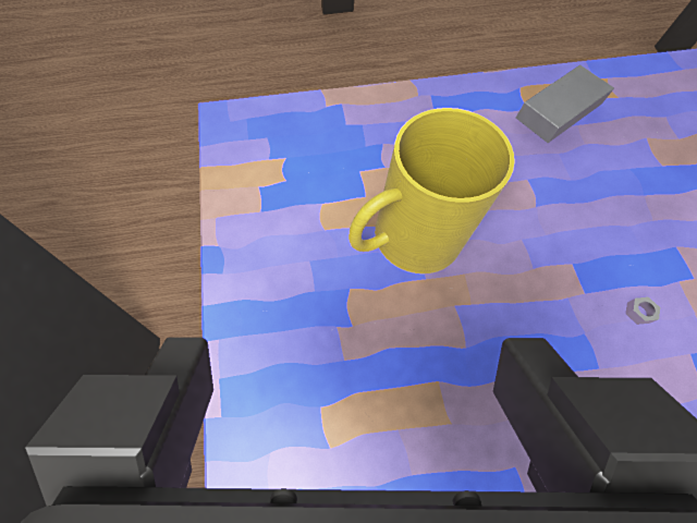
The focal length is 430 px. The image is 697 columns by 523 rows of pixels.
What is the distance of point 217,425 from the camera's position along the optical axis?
31.6 cm

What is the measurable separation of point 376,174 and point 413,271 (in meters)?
0.108

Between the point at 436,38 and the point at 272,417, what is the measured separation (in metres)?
1.822

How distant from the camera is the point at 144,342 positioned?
106.3 cm

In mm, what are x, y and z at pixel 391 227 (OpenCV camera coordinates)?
(33, -27, 342)

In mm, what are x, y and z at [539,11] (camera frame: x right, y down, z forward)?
(789, -1042, 1873)

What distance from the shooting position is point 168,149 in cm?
147.0

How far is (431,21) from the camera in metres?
1.820

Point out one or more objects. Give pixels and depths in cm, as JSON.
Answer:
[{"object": "mug", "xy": [443, 168], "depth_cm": 36.6}, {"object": "nut", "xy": [647, 306], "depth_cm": 37.5}, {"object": "block", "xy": [563, 102], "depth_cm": 44.4}]

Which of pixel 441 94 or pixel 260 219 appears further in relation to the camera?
pixel 441 94

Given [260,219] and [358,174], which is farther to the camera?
[358,174]

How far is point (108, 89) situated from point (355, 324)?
169.3cm

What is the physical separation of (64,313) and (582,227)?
2.552 ft

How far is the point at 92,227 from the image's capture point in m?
1.323

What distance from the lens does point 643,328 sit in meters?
0.372

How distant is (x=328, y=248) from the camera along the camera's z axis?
385mm

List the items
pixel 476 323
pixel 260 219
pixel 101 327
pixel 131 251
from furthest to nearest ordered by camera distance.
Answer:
pixel 131 251
pixel 101 327
pixel 260 219
pixel 476 323

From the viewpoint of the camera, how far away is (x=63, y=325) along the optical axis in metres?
0.701
